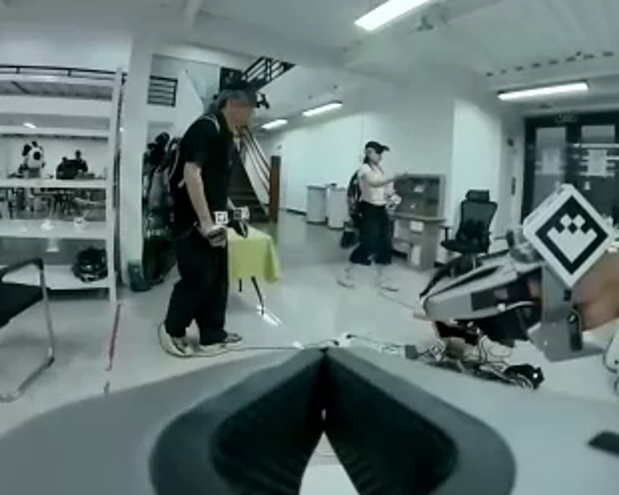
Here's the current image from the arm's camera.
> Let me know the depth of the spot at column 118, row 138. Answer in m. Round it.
2.48
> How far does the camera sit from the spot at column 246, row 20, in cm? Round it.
256
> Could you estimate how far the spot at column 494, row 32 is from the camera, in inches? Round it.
89
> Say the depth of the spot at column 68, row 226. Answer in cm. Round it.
215
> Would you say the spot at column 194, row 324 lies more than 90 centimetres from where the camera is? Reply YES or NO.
YES
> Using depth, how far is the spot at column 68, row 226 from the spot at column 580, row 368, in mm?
3901
